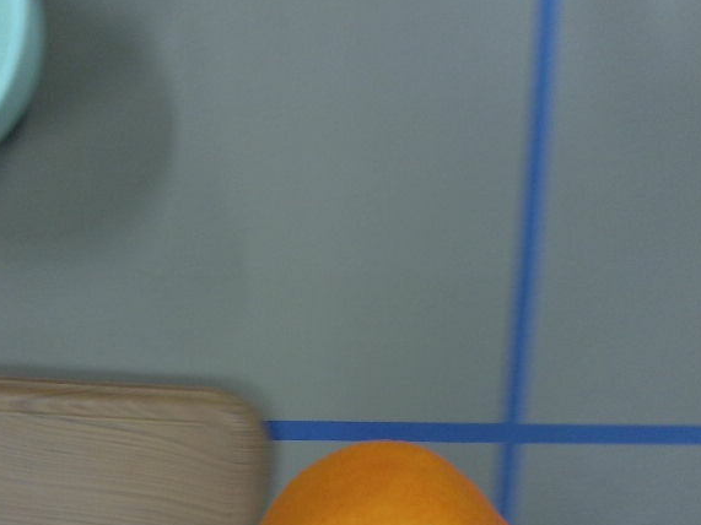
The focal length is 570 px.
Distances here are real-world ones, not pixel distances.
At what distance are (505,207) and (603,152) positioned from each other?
0.183 feet

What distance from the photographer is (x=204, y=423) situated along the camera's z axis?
0.263 meters

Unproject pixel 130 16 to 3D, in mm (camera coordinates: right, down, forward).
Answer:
(-105, -118, 271)

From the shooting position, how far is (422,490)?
15.5 centimetres

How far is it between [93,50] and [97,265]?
10.3 centimetres

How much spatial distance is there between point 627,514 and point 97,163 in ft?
1.026

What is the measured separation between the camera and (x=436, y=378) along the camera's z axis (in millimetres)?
281

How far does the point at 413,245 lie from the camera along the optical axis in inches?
11.00

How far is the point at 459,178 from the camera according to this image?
0.918 feet

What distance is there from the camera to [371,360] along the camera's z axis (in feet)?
0.918

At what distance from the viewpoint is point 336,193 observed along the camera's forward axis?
0.277 meters

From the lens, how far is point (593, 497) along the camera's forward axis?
28.6cm

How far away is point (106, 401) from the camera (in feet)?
0.864

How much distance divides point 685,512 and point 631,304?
10.9 cm

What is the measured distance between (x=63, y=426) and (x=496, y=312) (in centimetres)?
21.1

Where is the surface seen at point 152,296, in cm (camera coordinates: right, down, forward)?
(-9.5, 1.6, 27.4)

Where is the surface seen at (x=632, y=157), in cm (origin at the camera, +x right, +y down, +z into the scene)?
(13.9, -5.2, 28.3)

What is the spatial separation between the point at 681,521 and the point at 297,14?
31.6cm
